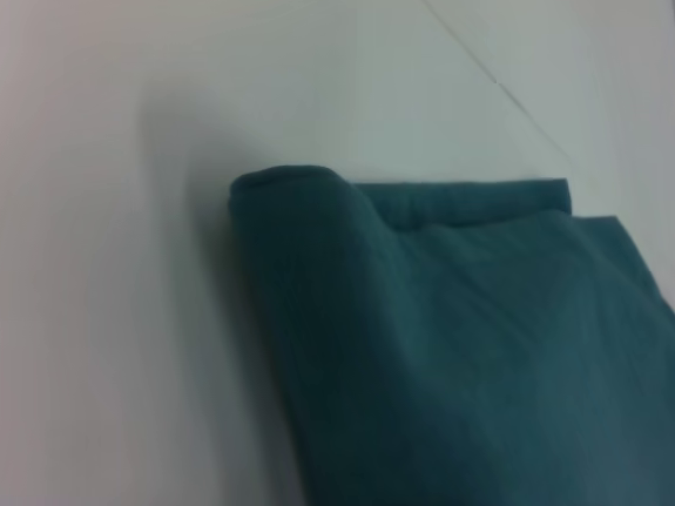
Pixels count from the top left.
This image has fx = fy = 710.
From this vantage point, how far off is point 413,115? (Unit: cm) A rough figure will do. approx. 30 cm
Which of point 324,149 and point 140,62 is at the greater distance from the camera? point 324,149
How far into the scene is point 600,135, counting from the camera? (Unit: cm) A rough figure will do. approx. 51 cm
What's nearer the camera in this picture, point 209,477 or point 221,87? point 209,477
